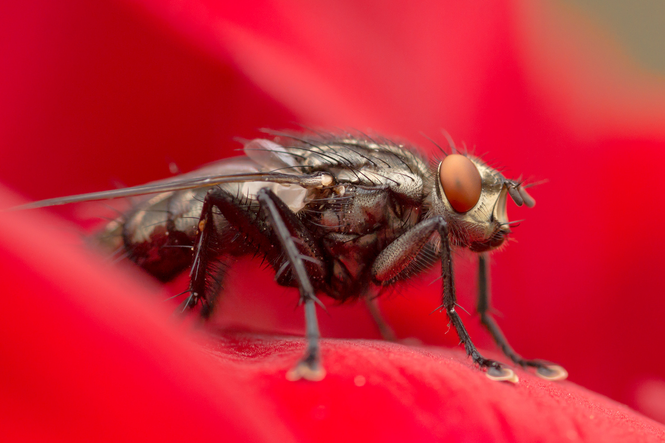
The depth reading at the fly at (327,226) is 2 cm.
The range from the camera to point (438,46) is 2 cm.
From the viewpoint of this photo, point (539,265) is 2 cm away.
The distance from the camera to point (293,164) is 2 cm.
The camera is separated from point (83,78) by 2 cm.
